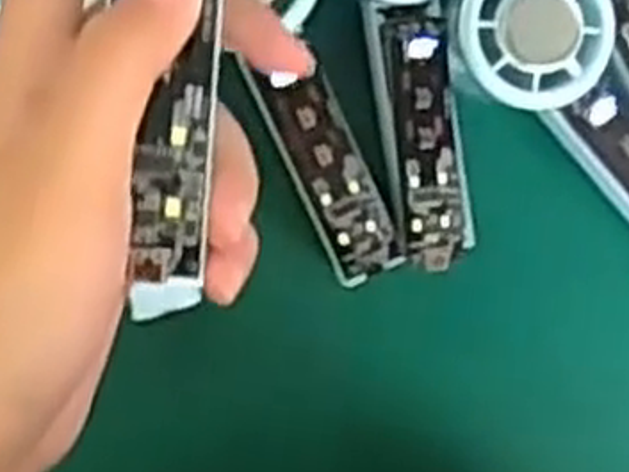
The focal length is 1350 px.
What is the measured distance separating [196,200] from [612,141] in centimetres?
23.9

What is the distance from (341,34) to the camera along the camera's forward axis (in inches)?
20.32

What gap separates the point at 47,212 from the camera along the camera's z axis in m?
0.28

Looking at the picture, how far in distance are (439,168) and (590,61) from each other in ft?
0.22

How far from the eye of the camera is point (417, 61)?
48.6 cm

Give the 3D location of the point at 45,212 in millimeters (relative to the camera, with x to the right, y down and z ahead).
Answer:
(-56, -5, 284)

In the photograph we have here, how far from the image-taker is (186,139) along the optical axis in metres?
0.30

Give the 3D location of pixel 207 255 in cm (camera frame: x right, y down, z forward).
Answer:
(-2.4, 0.4, 30.9)

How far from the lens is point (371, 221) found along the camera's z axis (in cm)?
49.8

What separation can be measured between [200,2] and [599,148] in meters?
0.24

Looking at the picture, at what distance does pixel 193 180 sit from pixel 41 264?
4.1 centimetres

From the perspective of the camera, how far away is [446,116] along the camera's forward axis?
49.7cm

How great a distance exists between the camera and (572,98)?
484 millimetres

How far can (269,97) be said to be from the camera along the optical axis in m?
0.48

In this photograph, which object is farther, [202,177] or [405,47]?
[405,47]

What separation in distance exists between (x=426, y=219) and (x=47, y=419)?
0.23 m

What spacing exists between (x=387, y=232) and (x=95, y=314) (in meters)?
0.22

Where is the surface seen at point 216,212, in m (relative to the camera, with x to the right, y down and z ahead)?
(-0.022, -0.005, 0.308)

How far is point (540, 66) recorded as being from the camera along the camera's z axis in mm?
478

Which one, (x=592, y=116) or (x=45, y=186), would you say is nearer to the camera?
(x=45, y=186)

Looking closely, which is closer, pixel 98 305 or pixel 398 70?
pixel 98 305
